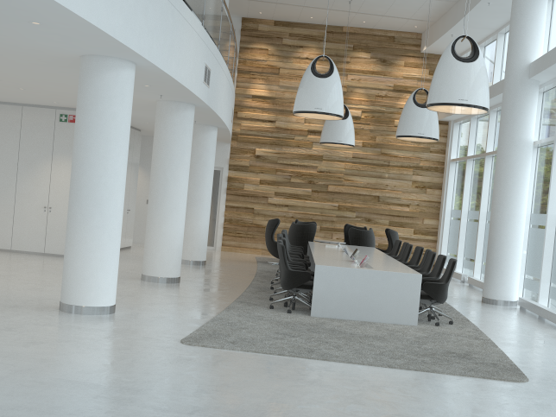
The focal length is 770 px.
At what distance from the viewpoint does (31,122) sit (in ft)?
52.9

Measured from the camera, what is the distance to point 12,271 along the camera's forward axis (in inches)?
508

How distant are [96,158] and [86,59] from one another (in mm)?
1194

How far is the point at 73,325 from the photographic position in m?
8.53

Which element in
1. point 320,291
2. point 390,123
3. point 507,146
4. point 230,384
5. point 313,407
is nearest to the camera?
point 313,407

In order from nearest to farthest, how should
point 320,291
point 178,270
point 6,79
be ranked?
point 320,291, point 6,79, point 178,270

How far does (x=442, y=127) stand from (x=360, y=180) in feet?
9.10

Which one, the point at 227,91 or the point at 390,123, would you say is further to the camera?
the point at 390,123

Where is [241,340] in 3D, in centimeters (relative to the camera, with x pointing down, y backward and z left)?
(145, -838, 40)

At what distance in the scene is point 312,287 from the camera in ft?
35.6

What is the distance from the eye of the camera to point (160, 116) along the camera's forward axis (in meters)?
13.1

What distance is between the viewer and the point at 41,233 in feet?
52.8

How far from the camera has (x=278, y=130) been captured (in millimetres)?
21950

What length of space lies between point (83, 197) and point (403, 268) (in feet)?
15.8

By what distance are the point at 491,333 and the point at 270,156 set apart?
1228 cm

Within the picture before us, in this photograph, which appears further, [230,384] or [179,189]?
[179,189]

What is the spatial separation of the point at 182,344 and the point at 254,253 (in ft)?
46.1

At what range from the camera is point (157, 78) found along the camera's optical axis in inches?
422

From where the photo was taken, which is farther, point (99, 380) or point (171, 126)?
point (171, 126)

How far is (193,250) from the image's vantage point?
1692 cm

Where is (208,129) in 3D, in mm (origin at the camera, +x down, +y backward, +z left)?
(-1739, -16921, 1519)

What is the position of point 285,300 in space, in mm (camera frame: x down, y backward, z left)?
(1327, -11068, -108)

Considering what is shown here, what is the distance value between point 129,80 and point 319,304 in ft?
12.9
